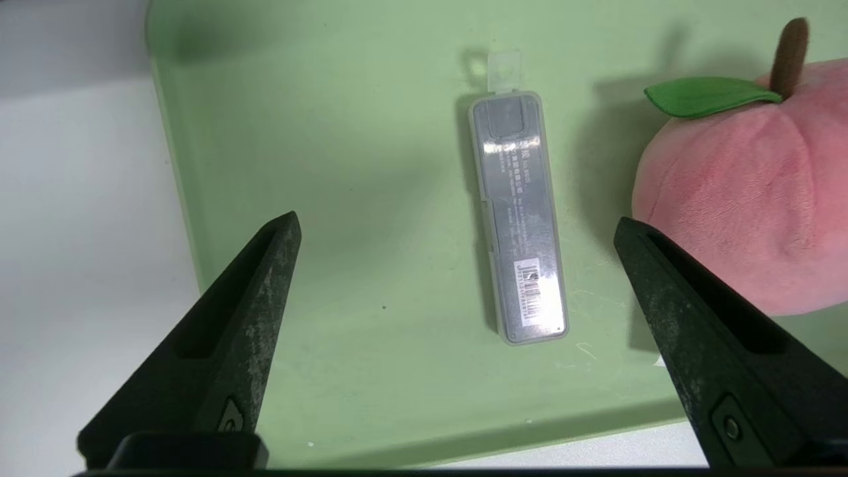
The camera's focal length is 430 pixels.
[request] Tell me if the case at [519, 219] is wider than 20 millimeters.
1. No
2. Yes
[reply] 2
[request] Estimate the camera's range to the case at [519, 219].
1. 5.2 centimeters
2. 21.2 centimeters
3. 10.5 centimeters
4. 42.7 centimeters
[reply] 2
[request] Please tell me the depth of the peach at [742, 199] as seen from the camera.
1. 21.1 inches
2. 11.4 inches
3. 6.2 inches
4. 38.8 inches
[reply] 3
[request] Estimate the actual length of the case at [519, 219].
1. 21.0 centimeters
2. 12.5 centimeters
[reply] 2
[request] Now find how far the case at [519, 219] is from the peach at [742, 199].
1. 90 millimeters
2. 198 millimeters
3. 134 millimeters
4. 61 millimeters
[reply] 1
